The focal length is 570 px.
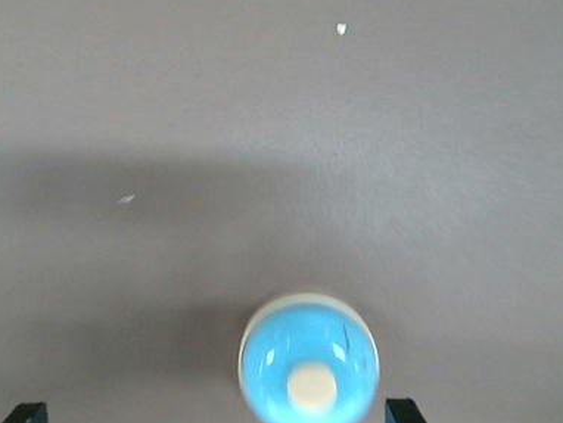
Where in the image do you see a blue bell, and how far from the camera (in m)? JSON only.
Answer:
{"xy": [310, 369], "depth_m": 0.232}

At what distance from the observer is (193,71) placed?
26.4cm

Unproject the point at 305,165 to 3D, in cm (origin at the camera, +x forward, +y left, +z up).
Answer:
(26.6, -1.1, 2.1)

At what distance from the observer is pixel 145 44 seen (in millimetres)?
263

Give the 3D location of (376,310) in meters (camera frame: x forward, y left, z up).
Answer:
(0.269, -0.044, -0.046)

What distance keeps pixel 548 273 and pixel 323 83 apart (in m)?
0.136

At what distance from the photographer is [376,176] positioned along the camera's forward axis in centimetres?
26.6

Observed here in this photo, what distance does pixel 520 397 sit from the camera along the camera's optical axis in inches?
10.65

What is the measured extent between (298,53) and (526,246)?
138mm

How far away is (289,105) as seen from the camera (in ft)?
0.869

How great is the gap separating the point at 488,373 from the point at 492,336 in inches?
0.68

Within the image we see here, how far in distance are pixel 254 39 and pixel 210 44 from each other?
0.068 ft

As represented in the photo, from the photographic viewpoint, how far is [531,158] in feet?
0.874

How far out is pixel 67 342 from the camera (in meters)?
0.268

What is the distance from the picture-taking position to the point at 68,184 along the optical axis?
265 millimetres
